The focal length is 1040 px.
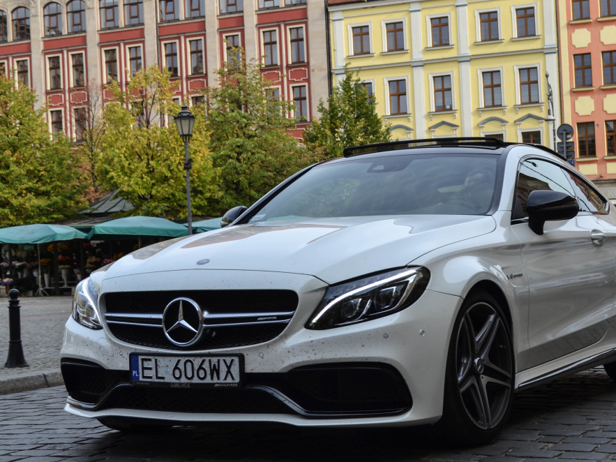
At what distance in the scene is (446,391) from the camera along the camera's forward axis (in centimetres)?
468

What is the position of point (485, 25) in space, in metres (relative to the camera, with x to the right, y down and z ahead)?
(8.61, -9.94, 50.34)

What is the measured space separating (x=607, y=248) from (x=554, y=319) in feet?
3.61

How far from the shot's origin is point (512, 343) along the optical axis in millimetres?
5252

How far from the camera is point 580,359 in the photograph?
614 cm

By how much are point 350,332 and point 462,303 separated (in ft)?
2.09

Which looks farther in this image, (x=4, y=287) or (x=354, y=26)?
(x=354, y=26)

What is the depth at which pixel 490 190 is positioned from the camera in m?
5.81

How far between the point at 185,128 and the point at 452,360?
1953 centimetres

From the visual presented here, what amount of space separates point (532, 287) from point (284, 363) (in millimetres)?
1703

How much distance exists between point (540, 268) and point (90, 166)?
45.1 metres

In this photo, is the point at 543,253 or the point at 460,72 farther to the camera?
the point at 460,72

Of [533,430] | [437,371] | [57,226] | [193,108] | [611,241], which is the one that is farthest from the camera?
[193,108]

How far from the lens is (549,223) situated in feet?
19.7

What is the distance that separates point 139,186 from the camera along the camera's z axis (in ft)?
128

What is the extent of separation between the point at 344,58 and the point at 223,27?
6.71 m

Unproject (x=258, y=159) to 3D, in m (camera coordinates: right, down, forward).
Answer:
(-1.96, -2.83, 41.26)

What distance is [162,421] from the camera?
15.7 ft

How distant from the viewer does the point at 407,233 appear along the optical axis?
196 inches

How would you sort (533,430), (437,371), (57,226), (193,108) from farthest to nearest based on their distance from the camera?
(193,108), (57,226), (533,430), (437,371)

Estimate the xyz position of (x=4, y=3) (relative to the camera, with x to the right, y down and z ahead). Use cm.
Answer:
(-1698, -1275, 5834)

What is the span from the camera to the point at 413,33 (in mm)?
51228

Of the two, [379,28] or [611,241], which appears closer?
[611,241]
